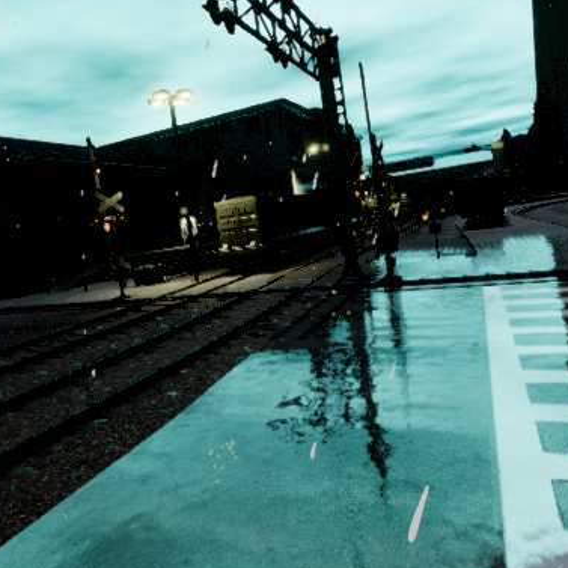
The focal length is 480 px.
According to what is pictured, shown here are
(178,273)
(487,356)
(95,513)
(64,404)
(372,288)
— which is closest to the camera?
(95,513)

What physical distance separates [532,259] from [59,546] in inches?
701

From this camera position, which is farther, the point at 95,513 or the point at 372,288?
the point at 372,288

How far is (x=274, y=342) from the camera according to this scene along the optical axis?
1196 cm

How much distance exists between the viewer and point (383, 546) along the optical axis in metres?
4.56

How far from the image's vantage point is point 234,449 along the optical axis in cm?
661

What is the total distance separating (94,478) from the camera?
6.16m

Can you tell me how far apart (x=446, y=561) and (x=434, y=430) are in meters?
2.43

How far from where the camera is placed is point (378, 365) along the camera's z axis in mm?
9457

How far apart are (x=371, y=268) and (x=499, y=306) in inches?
344

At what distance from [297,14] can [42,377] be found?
1223cm

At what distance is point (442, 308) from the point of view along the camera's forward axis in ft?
44.7

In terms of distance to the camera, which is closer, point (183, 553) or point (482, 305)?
point (183, 553)

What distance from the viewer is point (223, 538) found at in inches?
189

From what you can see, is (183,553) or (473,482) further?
(473,482)

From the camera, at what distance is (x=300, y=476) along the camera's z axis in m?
5.80

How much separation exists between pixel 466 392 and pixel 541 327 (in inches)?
157

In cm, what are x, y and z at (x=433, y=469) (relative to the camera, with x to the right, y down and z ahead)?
(160, 202, 574)

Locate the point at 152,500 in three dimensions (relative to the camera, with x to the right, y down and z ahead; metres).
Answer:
(-1.52, 2.46, 5.54)

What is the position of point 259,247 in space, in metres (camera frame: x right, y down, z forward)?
(-1.37, -1.97, 25.37)

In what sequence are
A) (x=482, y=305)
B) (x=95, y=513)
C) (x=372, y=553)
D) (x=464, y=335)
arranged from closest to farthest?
(x=372, y=553) < (x=95, y=513) < (x=464, y=335) < (x=482, y=305)

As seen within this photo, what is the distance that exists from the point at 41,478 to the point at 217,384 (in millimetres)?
3772

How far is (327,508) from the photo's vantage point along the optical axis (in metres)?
5.17
